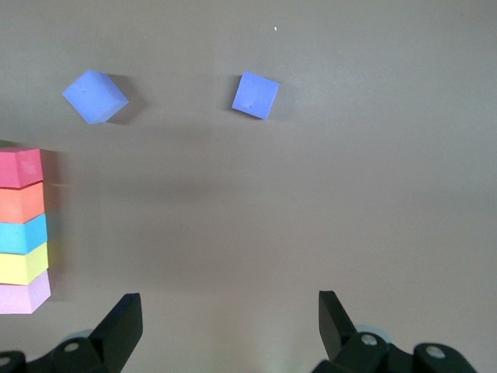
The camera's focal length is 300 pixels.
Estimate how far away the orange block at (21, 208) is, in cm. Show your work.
True span ≈ 6.2 cm
Edges: (20, 188), (22, 223)
Apparent span = √((22 - 20)² + (223 - 188)²) = 35 px
Depth = focal length × true span / apparent span = 300 × 6.2 / 35 = 53.1 cm
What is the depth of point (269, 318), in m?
0.648
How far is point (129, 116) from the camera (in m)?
0.536
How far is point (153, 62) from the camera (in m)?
0.513
